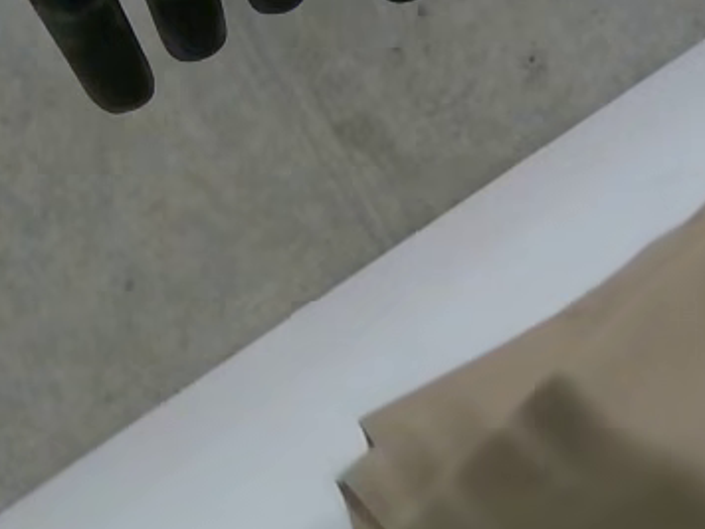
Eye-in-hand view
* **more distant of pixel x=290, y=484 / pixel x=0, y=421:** Pixel x=0, y=421
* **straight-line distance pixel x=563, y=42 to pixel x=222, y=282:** 0.393 m
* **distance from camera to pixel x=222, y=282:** 0.683 m
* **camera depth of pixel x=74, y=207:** 0.645 m
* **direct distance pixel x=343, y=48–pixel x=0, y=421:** 0.421 m
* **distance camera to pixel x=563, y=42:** 0.738 m
